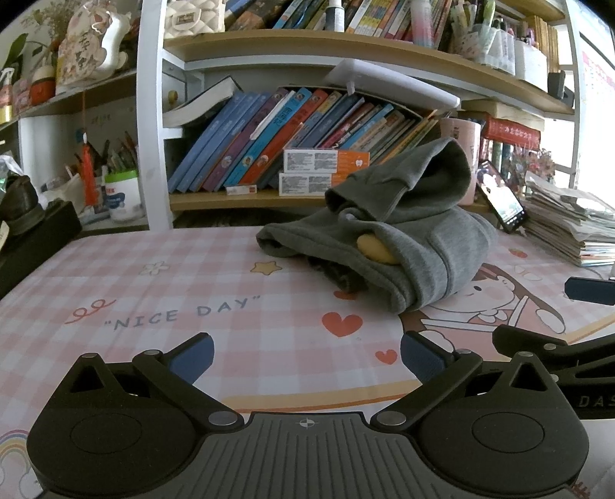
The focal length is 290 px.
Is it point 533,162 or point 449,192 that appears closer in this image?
point 449,192

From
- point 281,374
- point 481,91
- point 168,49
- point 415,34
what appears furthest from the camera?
point 481,91

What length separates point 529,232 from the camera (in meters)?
0.47

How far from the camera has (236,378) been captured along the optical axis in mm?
179

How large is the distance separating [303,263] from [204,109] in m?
0.32

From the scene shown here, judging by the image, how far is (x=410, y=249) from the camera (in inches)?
8.96

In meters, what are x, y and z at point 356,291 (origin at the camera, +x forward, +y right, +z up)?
(0.284, 0.049, -0.027)

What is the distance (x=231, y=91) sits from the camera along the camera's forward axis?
1.351 ft

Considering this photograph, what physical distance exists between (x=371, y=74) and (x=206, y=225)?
395mm

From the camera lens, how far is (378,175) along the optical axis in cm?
30.4

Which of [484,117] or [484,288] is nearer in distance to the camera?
[484,288]

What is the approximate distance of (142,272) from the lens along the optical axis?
309 mm

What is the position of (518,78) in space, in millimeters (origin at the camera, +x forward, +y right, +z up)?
(370, 431, 380)

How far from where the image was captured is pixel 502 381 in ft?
0.21

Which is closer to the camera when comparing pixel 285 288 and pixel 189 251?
pixel 285 288

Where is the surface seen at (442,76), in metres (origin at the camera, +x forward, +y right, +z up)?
(0.475, 0.294, 0.408)

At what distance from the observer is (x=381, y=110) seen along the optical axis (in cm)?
46.9

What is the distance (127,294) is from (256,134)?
354 millimetres

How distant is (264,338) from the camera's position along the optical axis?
219 millimetres

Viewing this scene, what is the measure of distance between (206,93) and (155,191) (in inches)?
7.32

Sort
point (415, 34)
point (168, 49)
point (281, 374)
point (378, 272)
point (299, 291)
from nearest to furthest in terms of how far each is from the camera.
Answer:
point (281, 374), point (378, 272), point (299, 291), point (168, 49), point (415, 34)

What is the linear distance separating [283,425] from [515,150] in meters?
0.74

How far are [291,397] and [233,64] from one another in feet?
1.87
